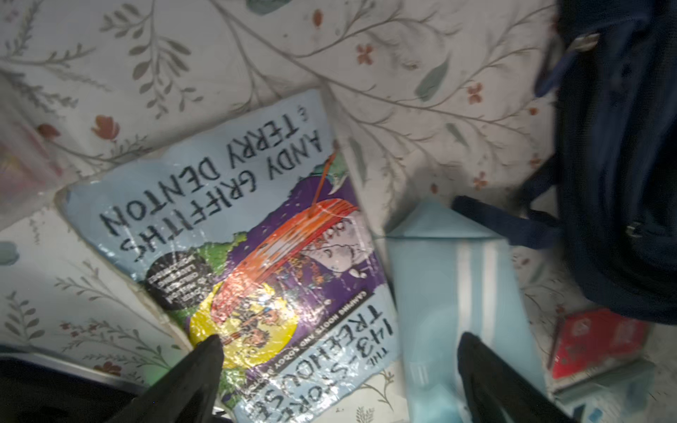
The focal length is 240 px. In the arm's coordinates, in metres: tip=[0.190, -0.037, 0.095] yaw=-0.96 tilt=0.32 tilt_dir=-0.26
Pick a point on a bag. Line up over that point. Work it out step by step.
Bag: pixel (612, 165)
Going straight down, the gripper lands at: (312, 269)
Offset right in the picture ≈ 0.218 m
Offset up in the picture ≈ 0.059 m
Picture right, in the arm's axes = (cos(yaw), sin(yaw)) = (cos(-0.96), sin(-0.96)) = (0.574, -0.819)
Picture up, in the arm's axes = (-sin(yaw), cos(yaw)) = (0.819, 0.574)
Move = offset right × picture right + offset up × picture up = 0.218 × (0.574, -0.819) + 0.059 × (0.819, 0.574) = (0.173, -0.145) m
Goal = tip + move = (0.190, -0.037) + (0.173, -0.145) = (0.363, -0.182) m
Distance to move = √(0.173² + (-0.145)²) = 0.226 m
Already lined up (within 0.02 m)? 0.226 ≥ 0.02, so no
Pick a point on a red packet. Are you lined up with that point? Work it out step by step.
Red packet: pixel (598, 335)
Going straight down, the gripper lands at: (312, 269)
Offset right in the picture ≈ 0.336 m
Offset up in the picture ≈ -0.132 m
Picture right, in the arm's axes = (cos(yaw), sin(yaw)) = (cos(-0.96), sin(-0.96)) = (0.574, -0.819)
Picture up, in the arm's axes = (-sin(yaw), cos(yaw)) = (0.819, 0.574)
Move = offset right × picture right + offset up × picture up = 0.336 × (0.574, -0.819) + (-0.132) × (0.819, 0.574) = (0.085, -0.351) m
Goal = tip + move = (0.190, -0.037) + (0.085, -0.351) = (0.275, -0.388) m
Distance to move = √(0.085² + (-0.351)²) = 0.361 m
Lined up (within 0.02 m)? 0.361 ≥ 0.02, so no
